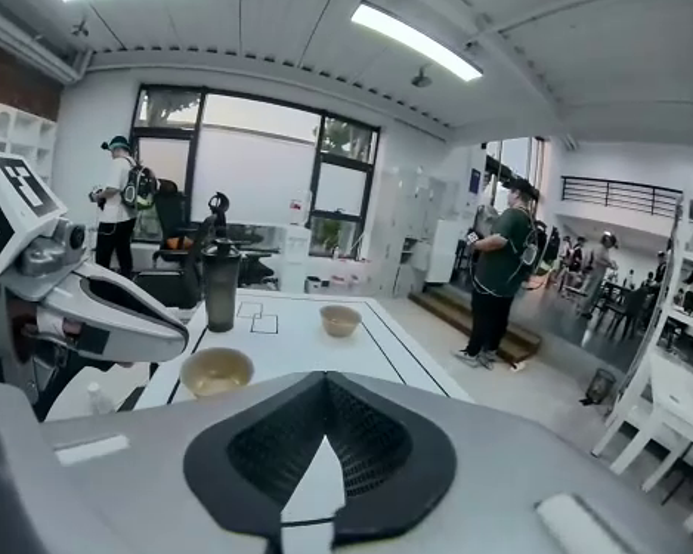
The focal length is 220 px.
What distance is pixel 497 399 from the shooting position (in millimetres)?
1548

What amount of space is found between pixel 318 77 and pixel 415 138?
70.27 inches

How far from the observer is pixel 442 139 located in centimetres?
335.1

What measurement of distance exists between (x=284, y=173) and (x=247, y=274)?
165.6cm

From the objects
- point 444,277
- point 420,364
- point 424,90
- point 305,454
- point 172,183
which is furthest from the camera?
point 444,277

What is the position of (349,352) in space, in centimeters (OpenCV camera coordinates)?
(0.8, 18.2, 52.9)

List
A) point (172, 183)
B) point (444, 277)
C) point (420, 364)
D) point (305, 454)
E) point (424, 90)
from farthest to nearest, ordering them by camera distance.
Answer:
1. point (444, 277)
2. point (424, 90)
3. point (172, 183)
4. point (420, 364)
5. point (305, 454)

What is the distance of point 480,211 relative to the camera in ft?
13.610

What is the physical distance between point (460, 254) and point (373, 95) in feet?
10.033

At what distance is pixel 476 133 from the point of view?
9.514 ft

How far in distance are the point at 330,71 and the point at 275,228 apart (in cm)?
225.7

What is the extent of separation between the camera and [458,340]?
240.9cm

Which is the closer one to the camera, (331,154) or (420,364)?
(420,364)

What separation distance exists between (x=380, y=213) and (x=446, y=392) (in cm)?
294.7

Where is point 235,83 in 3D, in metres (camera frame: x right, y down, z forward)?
(-1.379, -2.468, 2.044)

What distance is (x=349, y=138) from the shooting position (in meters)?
3.059

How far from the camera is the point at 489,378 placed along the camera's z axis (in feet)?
5.906

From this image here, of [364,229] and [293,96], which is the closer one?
[293,96]

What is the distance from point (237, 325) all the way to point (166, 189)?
233.2 cm

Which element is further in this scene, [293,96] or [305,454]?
[293,96]

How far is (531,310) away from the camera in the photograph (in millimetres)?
3056

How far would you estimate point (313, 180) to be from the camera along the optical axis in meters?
3.012

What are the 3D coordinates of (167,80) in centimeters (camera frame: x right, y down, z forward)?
(-224.0, -248.5, 168.9)
